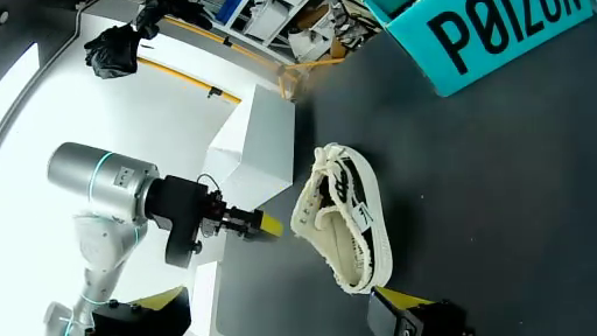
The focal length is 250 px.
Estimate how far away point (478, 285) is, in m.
0.194
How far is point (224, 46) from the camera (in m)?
1.991
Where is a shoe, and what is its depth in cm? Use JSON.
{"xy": [320, 219], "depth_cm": 34.3}
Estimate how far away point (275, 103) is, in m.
0.657
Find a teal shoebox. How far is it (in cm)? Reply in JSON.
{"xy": [457, 55], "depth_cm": 21.2}
